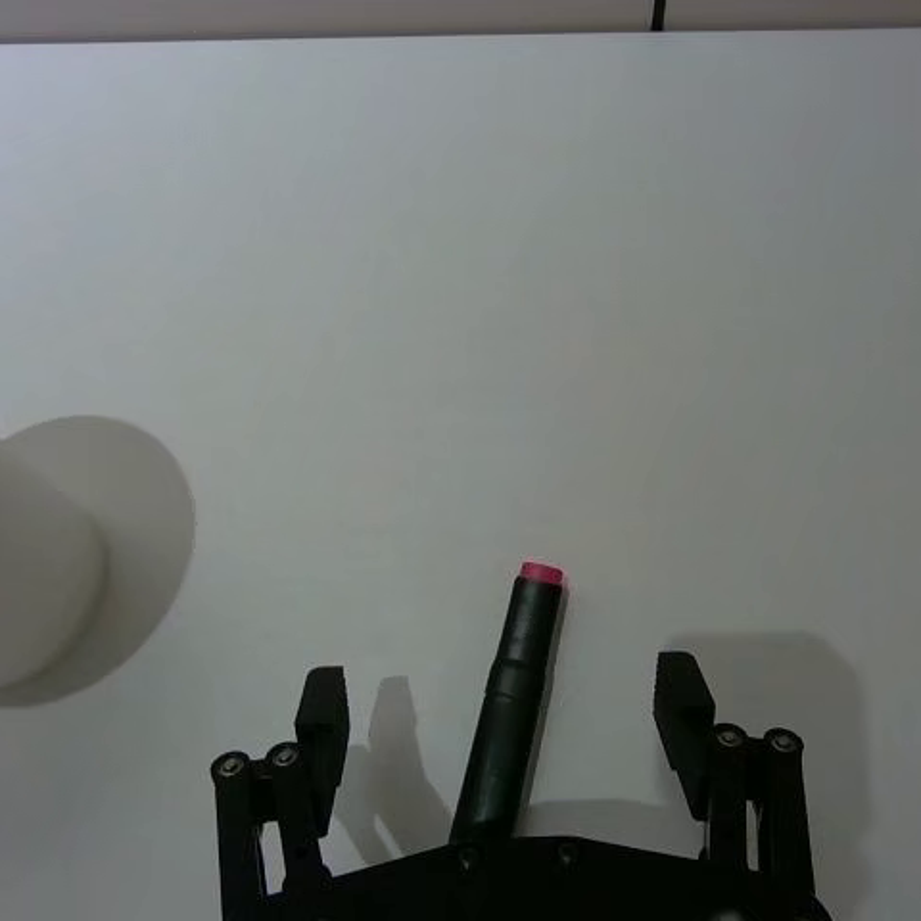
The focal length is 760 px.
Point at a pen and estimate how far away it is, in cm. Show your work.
Location: (519, 684)
Edges: (484, 701), (546, 716)
Size in the image = √((546 − 484)² + (716 − 701)²) = 64 px
Physical size ≈ 1.8 cm
Distance from the camera = focal length × physical size ÷ size in the image = 760 × 1.8 ÷ 64 = 21.4 cm
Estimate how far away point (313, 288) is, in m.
0.279
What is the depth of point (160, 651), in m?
0.231
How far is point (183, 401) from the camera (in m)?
0.265
